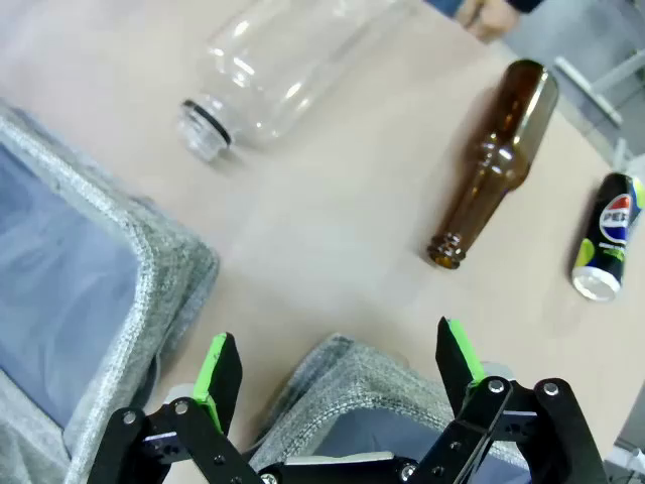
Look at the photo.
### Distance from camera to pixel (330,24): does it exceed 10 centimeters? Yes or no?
yes

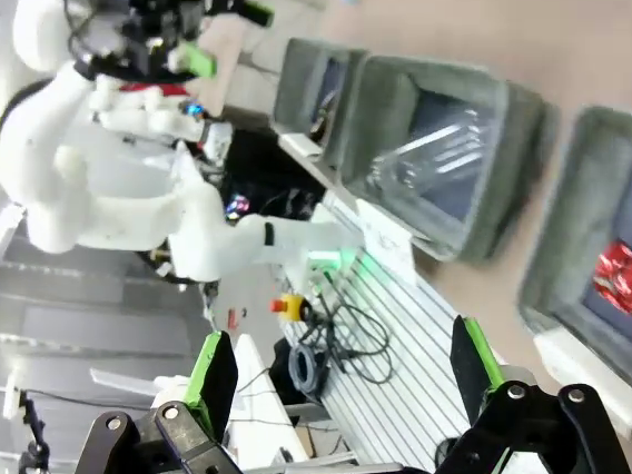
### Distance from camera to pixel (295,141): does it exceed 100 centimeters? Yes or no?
no

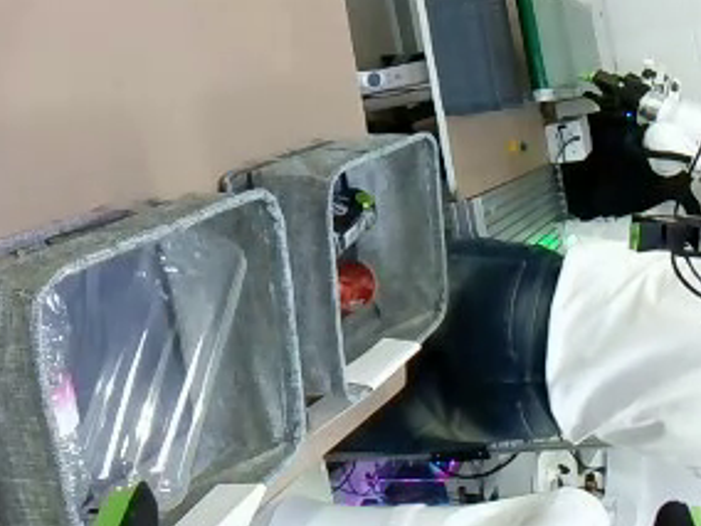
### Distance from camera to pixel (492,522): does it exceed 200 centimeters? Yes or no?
no

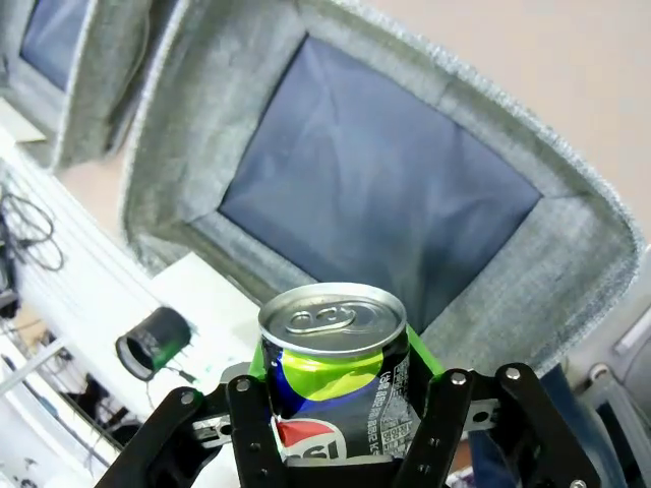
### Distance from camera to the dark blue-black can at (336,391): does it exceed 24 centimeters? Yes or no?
no

